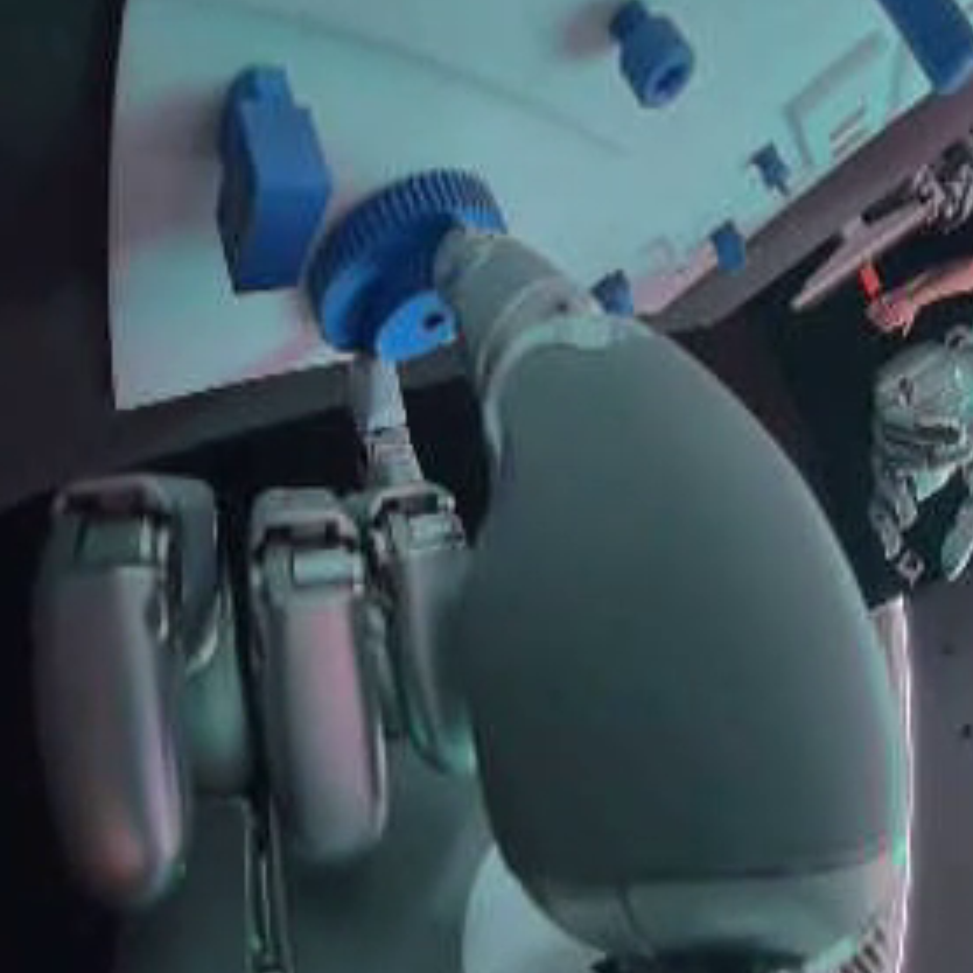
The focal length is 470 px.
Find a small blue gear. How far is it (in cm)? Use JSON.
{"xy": [372, 271], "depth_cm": 11.9}
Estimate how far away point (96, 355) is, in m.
0.10
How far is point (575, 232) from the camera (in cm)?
18.0
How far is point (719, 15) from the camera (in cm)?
8.9
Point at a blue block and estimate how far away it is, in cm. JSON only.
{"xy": [274, 183], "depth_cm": 5.8}
